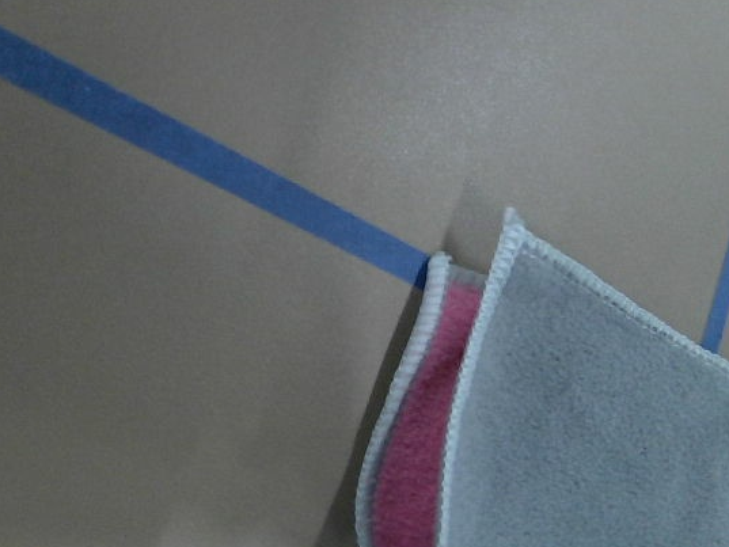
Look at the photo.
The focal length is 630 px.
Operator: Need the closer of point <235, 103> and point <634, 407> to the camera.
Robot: Point <235, 103>
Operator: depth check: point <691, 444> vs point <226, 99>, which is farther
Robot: Point <691, 444>
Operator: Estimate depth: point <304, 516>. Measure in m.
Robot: 0.168m
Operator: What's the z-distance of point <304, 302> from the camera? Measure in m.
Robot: 0.170m
